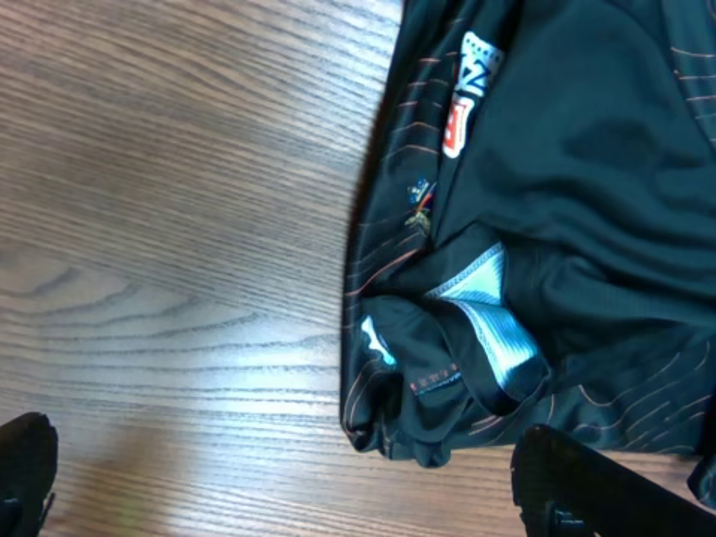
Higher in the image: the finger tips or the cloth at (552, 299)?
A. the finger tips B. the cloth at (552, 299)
B

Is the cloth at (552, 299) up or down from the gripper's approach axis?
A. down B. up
A

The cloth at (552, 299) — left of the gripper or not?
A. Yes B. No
B

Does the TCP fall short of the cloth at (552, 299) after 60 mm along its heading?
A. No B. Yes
B

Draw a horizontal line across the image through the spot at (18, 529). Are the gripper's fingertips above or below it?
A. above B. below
A

